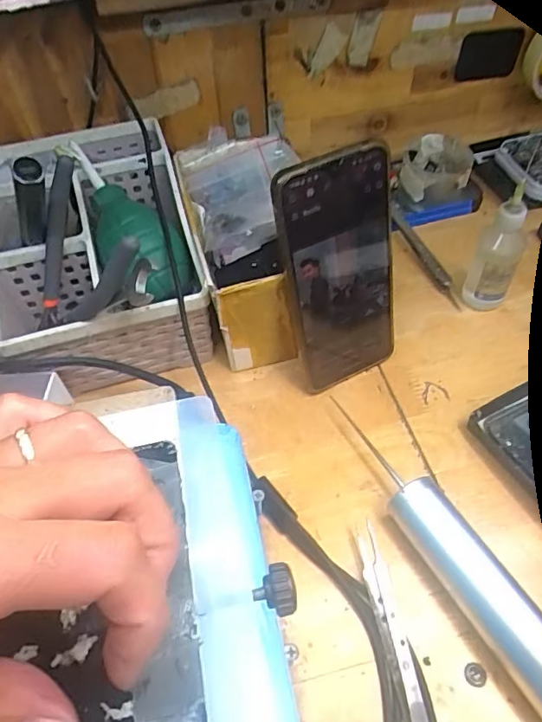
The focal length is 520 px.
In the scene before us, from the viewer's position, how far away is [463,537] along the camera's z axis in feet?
0.963

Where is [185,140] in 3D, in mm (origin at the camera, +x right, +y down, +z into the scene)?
(-79, -204, 482)

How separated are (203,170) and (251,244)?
103 millimetres

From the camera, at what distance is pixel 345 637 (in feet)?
0.955

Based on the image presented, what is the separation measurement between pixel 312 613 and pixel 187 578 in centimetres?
14.3

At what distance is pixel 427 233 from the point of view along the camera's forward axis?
49.8cm

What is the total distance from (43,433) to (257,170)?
0.337 m

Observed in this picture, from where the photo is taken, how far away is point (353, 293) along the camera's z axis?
1.165 feet

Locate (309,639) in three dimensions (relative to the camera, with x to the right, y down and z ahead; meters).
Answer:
(0.022, 0.156, 0.292)

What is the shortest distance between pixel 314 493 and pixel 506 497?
12.3 cm

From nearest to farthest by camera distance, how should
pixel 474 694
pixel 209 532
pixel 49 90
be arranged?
1. pixel 209 532
2. pixel 474 694
3. pixel 49 90

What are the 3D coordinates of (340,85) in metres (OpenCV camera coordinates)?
(0.060, -0.239, 0.451)

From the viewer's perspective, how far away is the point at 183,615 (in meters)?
0.177

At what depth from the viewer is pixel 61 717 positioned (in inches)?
5.94

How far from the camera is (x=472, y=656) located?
0.281m

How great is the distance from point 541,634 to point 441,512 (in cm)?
7.4

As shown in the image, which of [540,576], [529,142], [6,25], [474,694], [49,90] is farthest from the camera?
[529,142]

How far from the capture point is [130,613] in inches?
5.71

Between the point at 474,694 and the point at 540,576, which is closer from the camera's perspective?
the point at 474,694

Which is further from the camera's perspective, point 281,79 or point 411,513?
point 281,79

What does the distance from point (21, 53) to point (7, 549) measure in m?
0.416

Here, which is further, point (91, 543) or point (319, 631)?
point (319, 631)

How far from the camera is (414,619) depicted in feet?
0.969
